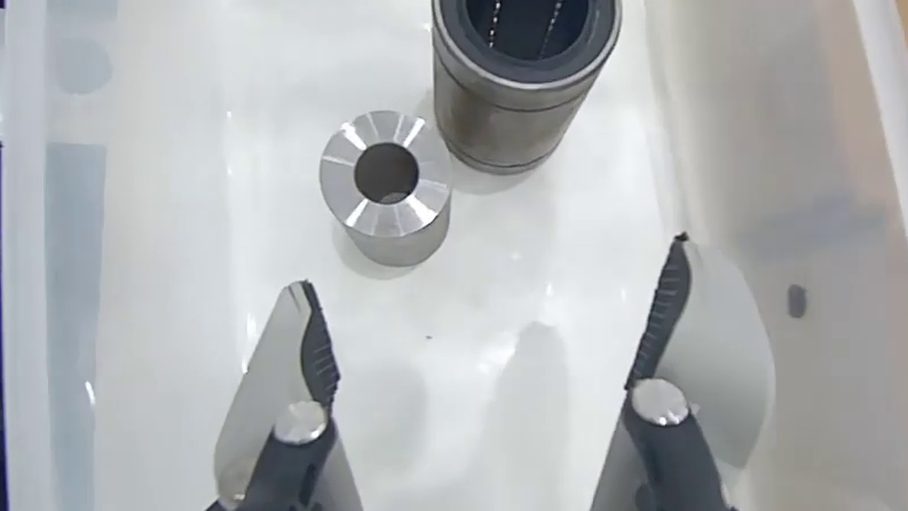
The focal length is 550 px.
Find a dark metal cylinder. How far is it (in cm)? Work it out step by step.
Position in the image: (527, 6)
Endpoints: (434, 50), (614, 45)
Size in the image = sqrt((614 - 434)**2 + (50 - 45)**2) = 180 px
Physical size ~ 4.9 cm
Distance from the camera = focal length * physical size / size in the image = 550 * 4.9 / 180 = 15.0 cm
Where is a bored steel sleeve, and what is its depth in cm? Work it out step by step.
Position in the image: (385, 170)
Endpoints: (321, 188), (450, 188)
Size in the image = 450 - 321 = 129 px
Physical size ~ 3.6 cm
Distance from the camera = focal length * physical size / size in the image = 550 * 3.6 / 129 = 15.3 cm
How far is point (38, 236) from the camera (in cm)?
10.2
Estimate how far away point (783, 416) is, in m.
0.17
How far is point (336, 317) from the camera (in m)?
0.20
